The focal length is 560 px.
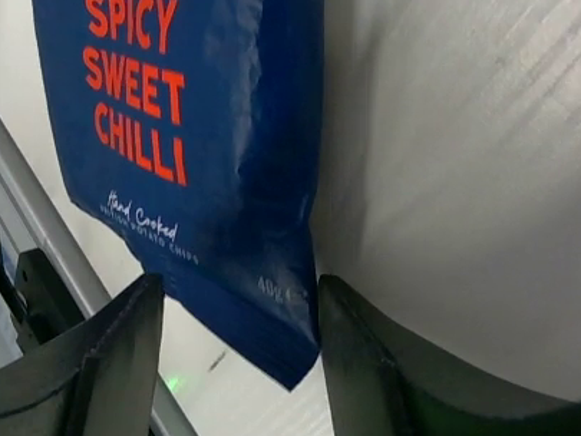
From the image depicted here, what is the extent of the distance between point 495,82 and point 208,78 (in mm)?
59

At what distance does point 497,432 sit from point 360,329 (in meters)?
0.058

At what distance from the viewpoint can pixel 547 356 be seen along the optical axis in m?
0.116

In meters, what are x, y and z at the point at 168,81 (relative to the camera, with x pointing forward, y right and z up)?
(0.135, -0.030, 0.034)

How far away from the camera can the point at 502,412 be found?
6.3 centimetres

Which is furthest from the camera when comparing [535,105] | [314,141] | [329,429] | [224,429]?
[224,429]

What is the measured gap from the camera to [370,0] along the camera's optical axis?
12.2 centimetres

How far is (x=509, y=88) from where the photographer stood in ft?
0.355

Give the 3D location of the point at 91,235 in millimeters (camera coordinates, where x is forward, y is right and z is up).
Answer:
(241, -88, -8)

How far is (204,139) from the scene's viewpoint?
13.1 cm

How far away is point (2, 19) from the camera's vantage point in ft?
0.822

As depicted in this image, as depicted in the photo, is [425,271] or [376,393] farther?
[425,271]

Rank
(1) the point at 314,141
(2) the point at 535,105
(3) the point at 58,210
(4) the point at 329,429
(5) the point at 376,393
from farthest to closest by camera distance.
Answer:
(3) the point at 58,210 → (4) the point at 329,429 → (1) the point at 314,141 → (2) the point at 535,105 → (5) the point at 376,393

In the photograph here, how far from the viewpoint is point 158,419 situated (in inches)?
8.89

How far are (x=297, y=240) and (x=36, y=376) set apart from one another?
0.226 ft

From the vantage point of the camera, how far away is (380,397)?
82 mm

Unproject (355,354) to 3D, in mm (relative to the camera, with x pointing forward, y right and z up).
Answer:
(101, 11, -24)

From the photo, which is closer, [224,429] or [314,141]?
[314,141]

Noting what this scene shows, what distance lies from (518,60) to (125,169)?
109 mm

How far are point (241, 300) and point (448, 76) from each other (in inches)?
2.91

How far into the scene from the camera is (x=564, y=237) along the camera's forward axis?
0.108 meters

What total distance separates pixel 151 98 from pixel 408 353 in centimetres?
9.1

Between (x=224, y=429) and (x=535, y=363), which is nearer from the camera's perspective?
(x=535, y=363)
